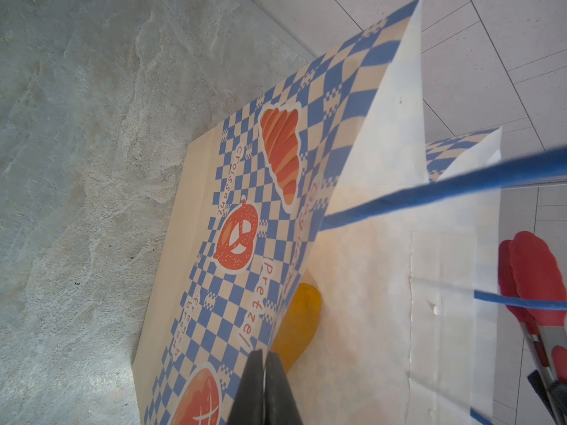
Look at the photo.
Question: Need to know the nearer one: the surface at (101, 401) or the surface at (527, 112).
Answer: the surface at (101, 401)

Question: hey which is further back, the surface at (184, 373) or the surface at (199, 106)
Answer: the surface at (199, 106)

Question: What's the camera depth reading for the surface at (87, 204) in millimeters?
Answer: 241 millimetres

Question: At what distance from the camera does the surface at (194, 104) appear in millimeters?
Answer: 305 millimetres

Question: what is distance of the surface at (160, 202) to the camera
(in millimeters)
Answer: 283 millimetres

